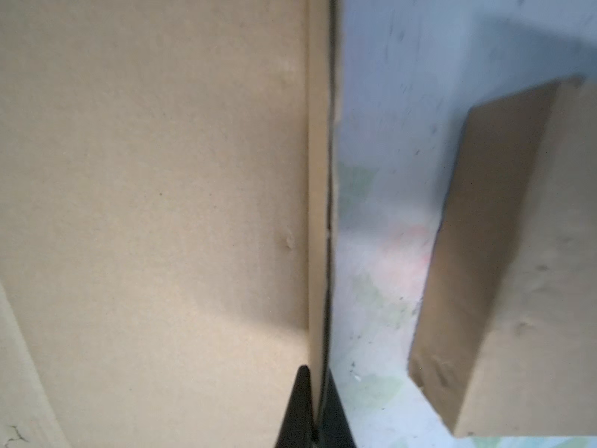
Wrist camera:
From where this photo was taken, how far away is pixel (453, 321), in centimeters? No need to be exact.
13 cm from the camera.
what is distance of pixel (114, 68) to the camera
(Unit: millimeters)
Roughly 111 mm from the viewpoint.
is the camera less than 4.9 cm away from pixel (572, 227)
nope
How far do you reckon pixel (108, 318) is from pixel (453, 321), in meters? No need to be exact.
0.18 m or so.
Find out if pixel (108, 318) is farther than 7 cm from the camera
yep
